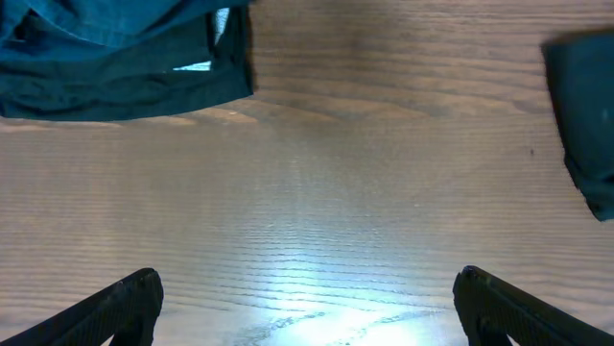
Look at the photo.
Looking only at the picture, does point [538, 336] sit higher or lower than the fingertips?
Point [538, 336] is lower in the picture.
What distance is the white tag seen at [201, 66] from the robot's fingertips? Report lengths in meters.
Distance is 0.237 meters.
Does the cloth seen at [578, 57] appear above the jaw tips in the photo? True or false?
True.
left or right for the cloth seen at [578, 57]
Right, judging by the image.
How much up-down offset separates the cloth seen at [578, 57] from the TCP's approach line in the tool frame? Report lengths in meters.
Shift 0.045 meters up to line up.
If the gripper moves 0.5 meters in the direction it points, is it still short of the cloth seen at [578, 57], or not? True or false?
false
